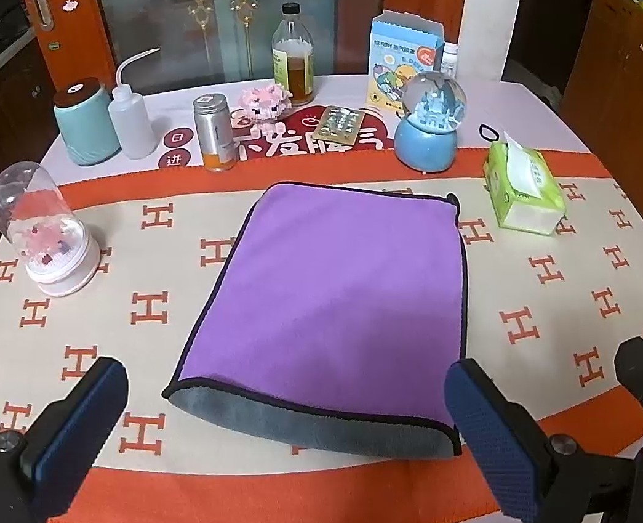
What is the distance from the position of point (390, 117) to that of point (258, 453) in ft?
1.97

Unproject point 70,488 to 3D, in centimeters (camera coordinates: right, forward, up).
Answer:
(-5.9, 6.4, -5.6)

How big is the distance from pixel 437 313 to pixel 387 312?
0.06 meters

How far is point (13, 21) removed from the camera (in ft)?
3.97

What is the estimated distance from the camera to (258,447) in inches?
12.80

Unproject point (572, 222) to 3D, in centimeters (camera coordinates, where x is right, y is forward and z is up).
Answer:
(41.9, 52.6, 6.1)

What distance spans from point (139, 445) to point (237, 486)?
10.6cm

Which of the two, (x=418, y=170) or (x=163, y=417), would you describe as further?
(x=418, y=170)

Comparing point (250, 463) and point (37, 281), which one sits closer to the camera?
point (250, 463)

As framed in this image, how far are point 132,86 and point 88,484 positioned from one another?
816 millimetres

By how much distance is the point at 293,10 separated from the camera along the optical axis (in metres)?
0.54

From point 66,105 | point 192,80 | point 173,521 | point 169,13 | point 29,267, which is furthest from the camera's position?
point 192,80

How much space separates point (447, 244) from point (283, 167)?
0.27m

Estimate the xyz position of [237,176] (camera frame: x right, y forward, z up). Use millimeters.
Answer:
(-126, 550, 128)

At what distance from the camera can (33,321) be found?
38.1 centimetres

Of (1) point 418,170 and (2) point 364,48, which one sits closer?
(1) point 418,170

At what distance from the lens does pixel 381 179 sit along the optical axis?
557 millimetres

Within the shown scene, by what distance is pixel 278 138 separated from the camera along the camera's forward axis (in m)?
0.61

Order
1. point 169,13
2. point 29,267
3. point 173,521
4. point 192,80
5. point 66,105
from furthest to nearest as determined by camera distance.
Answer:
point 192,80 → point 169,13 → point 66,105 → point 29,267 → point 173,521

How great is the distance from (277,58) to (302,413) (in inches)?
22.63

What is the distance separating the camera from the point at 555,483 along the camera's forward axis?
60 millimetres

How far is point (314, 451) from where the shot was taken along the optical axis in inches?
12.82

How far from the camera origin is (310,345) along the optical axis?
1.272 feet
